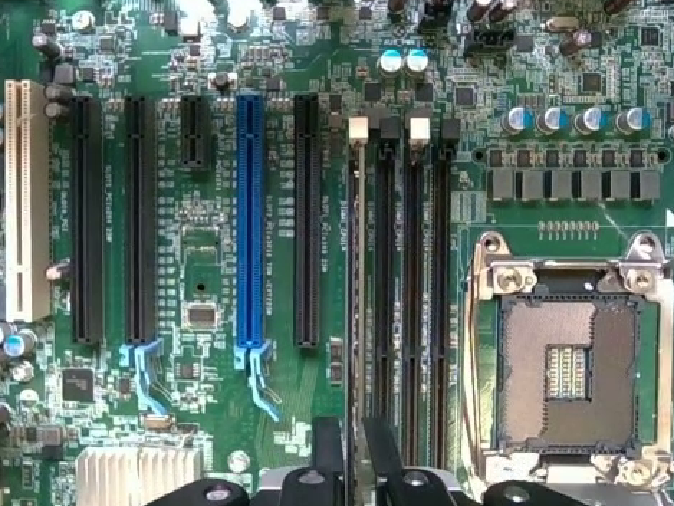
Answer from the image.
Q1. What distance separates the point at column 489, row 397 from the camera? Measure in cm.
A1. 21.4 centimetres.

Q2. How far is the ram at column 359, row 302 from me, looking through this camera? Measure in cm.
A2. 20.7 centimetres.

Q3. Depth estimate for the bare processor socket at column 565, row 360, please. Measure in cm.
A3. 21.4 centimetres.

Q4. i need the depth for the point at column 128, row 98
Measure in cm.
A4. 19.6 centimetres.

